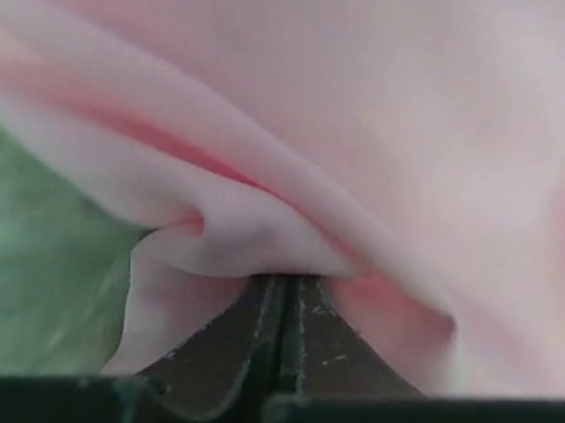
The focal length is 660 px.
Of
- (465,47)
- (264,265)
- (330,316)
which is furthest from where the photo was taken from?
(465,47)

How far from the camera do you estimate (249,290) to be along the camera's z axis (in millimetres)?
120

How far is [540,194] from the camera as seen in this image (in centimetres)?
17.2

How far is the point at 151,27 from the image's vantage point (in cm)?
14.4

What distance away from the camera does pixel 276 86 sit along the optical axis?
0.15 meters

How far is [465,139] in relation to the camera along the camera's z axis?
0.17 metres

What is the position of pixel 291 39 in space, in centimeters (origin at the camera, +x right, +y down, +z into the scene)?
(0.2, -4.0, 15.2)

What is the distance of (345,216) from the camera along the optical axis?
150 mm

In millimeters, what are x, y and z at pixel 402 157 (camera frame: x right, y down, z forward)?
(30, -13, 161)

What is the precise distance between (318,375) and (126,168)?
0.08m

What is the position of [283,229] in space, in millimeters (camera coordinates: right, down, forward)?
(0, 4, 143)

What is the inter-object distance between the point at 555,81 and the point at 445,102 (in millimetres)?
33

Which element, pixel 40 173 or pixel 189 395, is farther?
pixel 40 173

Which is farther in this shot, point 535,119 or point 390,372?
point 535,119

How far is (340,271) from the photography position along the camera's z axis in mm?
151

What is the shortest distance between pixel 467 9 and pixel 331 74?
0.126 feet

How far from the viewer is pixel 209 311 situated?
0.16m

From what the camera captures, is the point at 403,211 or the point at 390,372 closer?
the point at 390,372

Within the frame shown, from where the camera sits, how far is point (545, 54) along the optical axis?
0.550 feet

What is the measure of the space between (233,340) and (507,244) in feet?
0.33

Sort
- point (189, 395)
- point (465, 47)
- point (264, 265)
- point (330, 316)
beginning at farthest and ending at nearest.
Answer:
point (465, 47)
point (264, 265)
point (330, 316)
point (189, 395)

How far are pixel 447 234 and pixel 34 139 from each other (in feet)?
0.33

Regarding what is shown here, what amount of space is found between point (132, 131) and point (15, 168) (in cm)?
2.7
